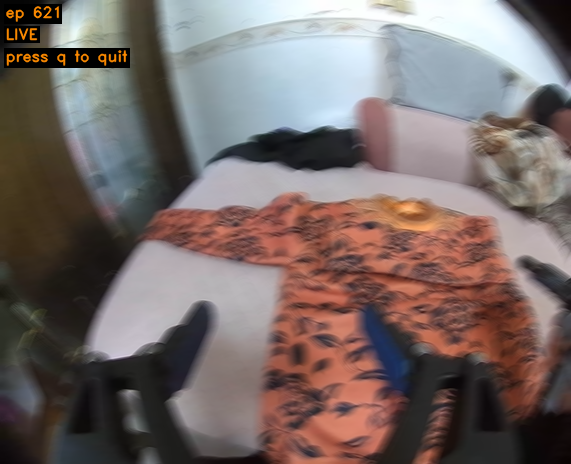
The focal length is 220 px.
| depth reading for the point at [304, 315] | 27 cm |
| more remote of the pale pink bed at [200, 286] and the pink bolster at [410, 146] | the pink bolster |
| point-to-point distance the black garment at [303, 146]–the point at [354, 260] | 43 cm |
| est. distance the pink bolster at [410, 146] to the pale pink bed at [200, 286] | 72 cm |
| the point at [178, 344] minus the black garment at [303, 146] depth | -54 cm |
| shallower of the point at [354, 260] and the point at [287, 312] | the point at [287, 312] |
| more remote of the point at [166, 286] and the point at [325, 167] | the point at [325, 167] |
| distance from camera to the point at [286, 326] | 27 cm |
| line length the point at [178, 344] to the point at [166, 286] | 33 cm |
